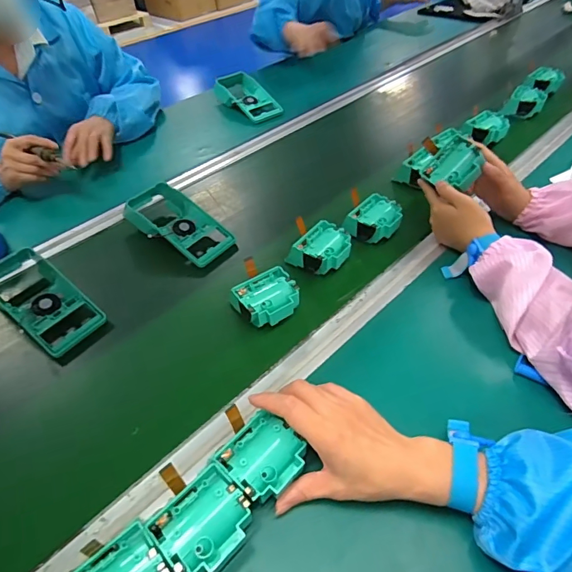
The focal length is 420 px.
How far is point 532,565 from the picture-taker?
1.054ft

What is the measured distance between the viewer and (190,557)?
13.03 inches

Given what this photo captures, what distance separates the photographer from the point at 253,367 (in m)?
0.54

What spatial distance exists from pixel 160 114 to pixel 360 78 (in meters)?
0.65

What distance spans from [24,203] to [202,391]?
0.54 metres

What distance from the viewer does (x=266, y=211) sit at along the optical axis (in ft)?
2.93

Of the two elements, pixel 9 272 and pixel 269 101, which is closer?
pixel 9 272

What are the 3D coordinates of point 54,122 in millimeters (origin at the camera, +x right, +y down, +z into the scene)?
(-487, -343, 893)

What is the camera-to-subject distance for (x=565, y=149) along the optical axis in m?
0.79

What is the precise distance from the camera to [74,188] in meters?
0.80

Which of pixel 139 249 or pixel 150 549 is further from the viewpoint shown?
pixel 139 249

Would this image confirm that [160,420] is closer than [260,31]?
Yes

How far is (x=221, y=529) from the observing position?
13.59 inches

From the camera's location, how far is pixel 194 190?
761mm

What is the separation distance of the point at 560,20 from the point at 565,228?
1.17 meters

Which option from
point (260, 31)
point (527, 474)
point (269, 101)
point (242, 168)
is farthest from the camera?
point (260, 31)

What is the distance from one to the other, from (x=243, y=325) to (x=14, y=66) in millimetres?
718

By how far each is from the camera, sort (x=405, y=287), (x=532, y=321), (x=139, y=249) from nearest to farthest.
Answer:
1. (x=532, y=321)
2. (x=405, y=287)
3. (x=139, y=249)

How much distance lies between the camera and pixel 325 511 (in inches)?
15.00

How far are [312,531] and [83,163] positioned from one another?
712 mm

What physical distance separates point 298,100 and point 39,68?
64.2 cm

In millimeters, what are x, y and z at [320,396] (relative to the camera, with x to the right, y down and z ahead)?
(32, 104, 397)

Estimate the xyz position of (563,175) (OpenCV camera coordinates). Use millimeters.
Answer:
(492, -195, 751)
